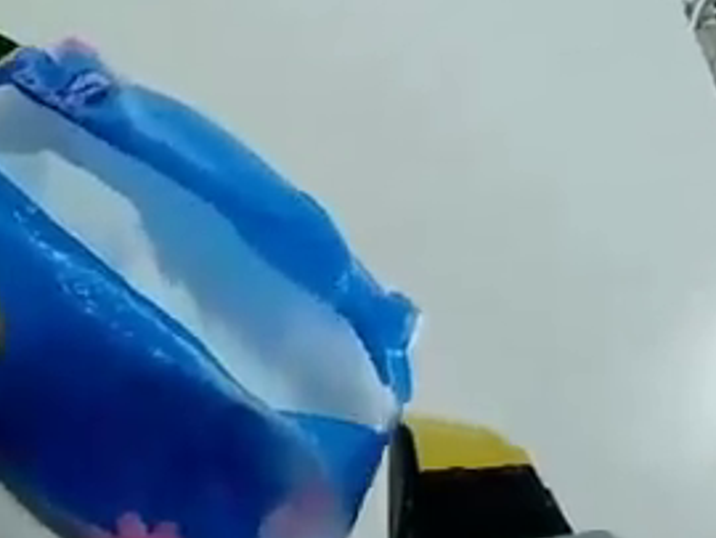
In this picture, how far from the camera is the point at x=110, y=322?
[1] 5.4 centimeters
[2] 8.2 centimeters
[2]
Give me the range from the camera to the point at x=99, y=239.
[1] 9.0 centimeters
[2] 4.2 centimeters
[1]
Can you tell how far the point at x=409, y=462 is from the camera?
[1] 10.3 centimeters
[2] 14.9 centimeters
[1]
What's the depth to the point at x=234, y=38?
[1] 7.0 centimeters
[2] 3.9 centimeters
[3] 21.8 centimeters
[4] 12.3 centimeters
[3]
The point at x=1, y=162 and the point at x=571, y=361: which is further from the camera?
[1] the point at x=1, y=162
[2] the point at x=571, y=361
[2]
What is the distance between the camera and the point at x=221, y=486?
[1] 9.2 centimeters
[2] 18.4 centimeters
[1]
